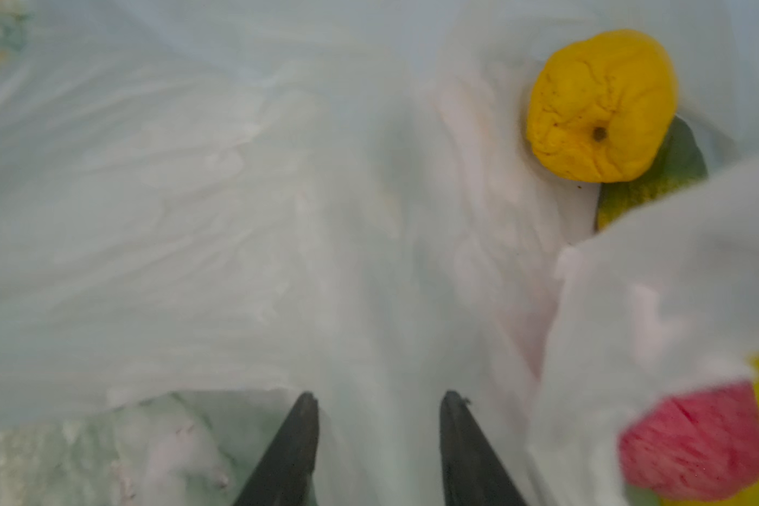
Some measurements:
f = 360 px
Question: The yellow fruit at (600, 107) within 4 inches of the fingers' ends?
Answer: no

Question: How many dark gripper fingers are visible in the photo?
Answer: Two fingers

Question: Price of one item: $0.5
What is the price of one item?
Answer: One item costs $0.5.

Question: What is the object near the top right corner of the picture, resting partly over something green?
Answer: It is a wrinkled yellow object that looks like a fruit.

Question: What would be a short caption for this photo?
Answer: Robot gripper above pale plastic bags and colorful produce-like items

